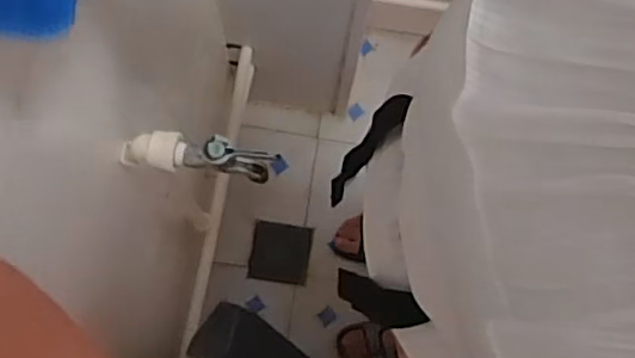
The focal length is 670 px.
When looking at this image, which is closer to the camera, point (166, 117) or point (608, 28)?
point (608, 28)

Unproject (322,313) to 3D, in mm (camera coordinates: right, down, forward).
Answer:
(11, 282, 1415)

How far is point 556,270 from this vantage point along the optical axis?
249 mm

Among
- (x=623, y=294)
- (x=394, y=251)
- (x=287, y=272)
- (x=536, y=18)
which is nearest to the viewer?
(x=623, y=294)

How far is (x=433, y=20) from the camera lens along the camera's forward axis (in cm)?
149.5

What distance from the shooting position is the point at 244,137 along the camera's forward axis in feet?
4.79

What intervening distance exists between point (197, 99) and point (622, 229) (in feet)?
3.74

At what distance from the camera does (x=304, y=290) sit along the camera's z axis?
143.0cm

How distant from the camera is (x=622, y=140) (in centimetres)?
23.3

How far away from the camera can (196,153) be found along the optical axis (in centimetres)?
67.2

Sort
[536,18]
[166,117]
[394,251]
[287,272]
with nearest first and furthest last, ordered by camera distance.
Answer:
[536,18], [394,251], [166,117], [287,272]

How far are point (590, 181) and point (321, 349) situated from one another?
119.2cm

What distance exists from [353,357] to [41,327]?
1.20 m

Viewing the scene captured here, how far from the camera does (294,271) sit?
1.44 meters

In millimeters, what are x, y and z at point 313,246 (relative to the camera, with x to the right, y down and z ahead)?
(-9, 145, 1450)

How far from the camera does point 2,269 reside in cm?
25.4

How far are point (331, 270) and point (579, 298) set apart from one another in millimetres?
1221

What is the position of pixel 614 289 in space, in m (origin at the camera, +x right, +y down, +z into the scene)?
(0.101, 0.037, 0.229)

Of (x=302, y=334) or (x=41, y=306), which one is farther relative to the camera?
(x=302, y=334)

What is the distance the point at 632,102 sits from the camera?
0.23 m

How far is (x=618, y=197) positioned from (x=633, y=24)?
0.193 ft

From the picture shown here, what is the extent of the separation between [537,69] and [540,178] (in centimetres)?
4.2
